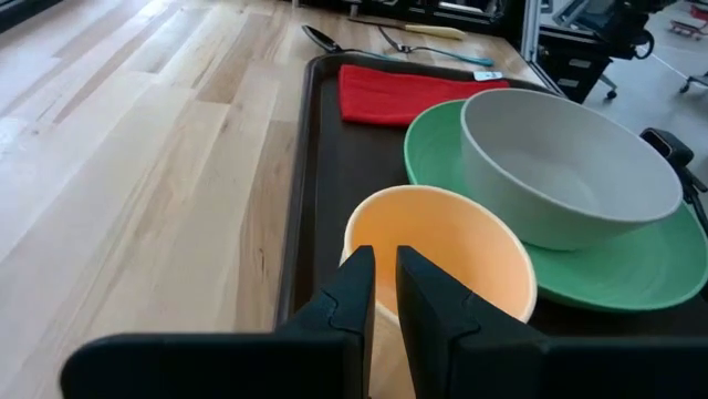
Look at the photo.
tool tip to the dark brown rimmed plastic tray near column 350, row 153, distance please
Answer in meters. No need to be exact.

0.25 meters

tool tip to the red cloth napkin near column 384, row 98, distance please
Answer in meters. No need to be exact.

0.36 meters

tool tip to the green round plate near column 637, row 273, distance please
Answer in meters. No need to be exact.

0.27 meters

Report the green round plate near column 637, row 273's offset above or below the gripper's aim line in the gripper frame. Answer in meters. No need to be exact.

down by 0.09 meters

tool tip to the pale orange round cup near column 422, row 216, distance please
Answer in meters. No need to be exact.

0.09 meters

